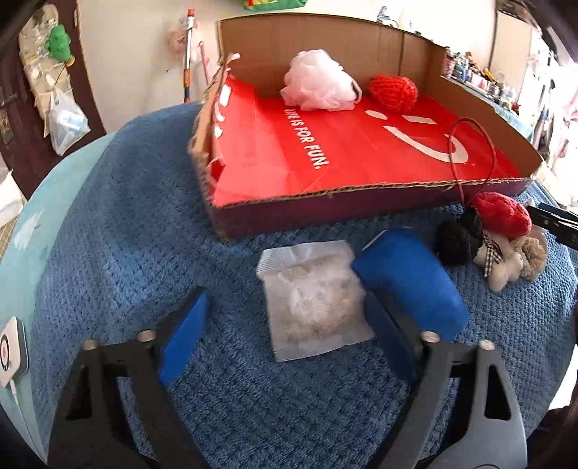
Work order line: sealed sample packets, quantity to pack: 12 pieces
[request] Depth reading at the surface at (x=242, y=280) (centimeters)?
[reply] 11.6 cm
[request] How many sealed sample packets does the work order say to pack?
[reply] 12 pieces
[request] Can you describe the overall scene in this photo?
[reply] An open cardboard box with a red printed interior sits on a surface covered with dark blue textured cloth, holding a white bundle and a red ball-like item. In front of it are a clear packet, a blue item and a few small soft objects. Dark gripper fingers reach in from the bottom edge, and more household clutter is visible in the background.
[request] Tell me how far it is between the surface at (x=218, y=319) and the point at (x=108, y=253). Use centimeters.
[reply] 9.8 cm
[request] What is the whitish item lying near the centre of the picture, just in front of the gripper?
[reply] A small clear plastic packet
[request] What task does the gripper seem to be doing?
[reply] It seems to be reaching for small items on the cloth, perhaps to put them in the box.
